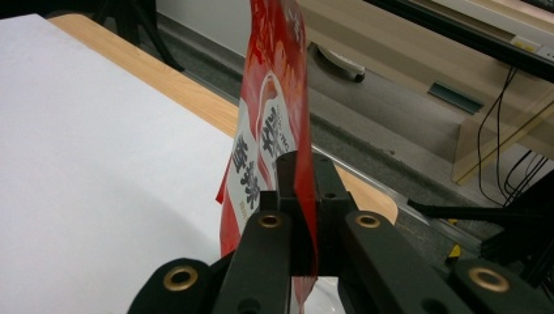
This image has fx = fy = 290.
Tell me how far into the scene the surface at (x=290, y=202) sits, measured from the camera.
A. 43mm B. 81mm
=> B. 81mm
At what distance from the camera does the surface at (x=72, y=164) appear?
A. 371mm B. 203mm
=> A. 371mm
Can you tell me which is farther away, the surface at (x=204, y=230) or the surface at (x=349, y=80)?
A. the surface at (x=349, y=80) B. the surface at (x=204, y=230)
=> A. the surface at (x=349, y=80)
